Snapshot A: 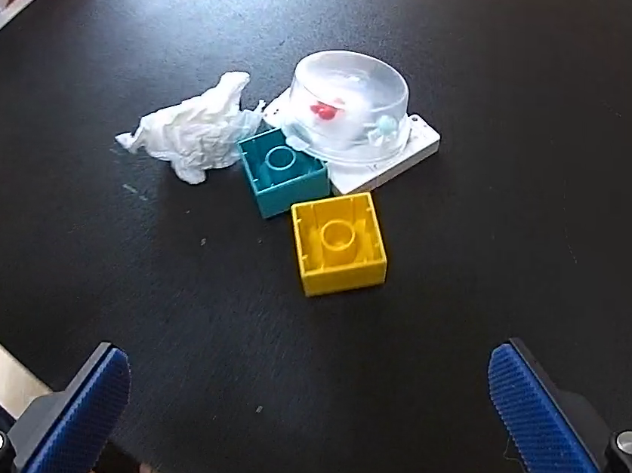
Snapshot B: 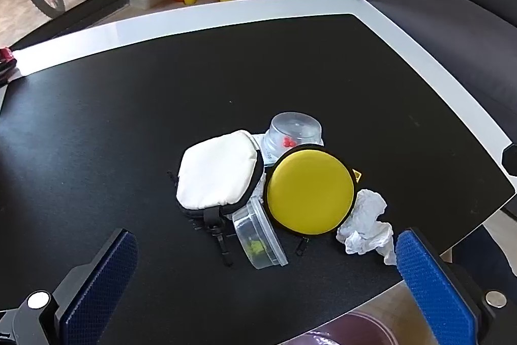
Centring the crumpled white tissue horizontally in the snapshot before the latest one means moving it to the right.
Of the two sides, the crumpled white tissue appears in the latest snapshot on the right.
